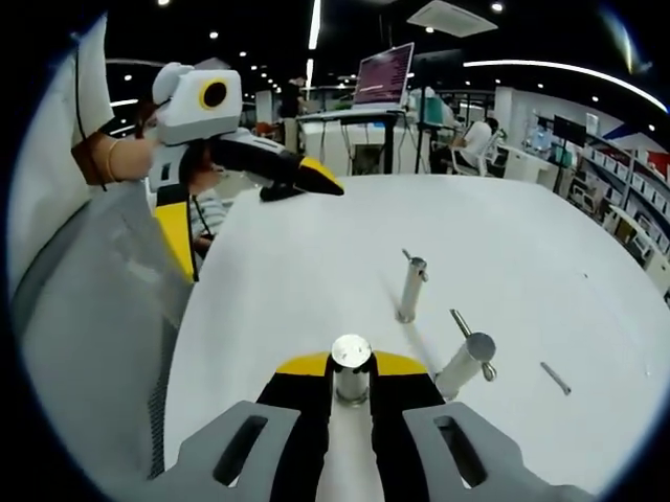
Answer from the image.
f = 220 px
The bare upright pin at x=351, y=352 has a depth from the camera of 105 millimeters.
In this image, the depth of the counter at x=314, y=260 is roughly 259 millimeters.
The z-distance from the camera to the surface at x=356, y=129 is 1741 millimeters.
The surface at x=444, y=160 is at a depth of 2073 millimeters.
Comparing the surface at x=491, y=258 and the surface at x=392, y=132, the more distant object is the surface at x=392, y=132.
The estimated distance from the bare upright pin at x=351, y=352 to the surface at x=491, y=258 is 253 millimeters.
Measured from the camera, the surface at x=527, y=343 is 148 millimeters away.
